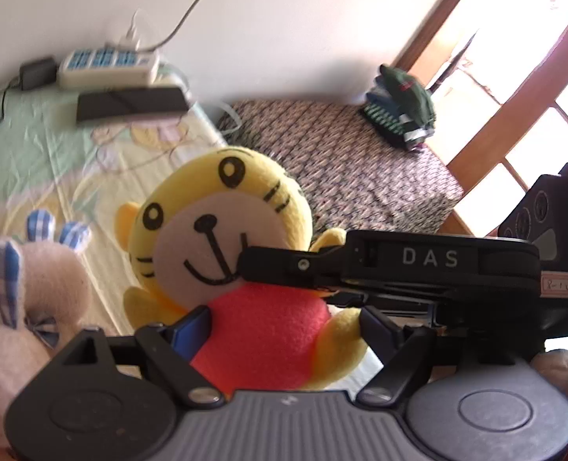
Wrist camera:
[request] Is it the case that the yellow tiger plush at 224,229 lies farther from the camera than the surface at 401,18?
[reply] no
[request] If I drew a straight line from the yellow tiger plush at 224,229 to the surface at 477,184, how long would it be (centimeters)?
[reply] 131.1 cm
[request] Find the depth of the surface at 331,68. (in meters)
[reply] 0.828 m
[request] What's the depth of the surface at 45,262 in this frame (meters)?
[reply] 0.143 m
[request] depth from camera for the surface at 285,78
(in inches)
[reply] 30.1 in
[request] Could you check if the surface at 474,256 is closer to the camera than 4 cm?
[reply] no
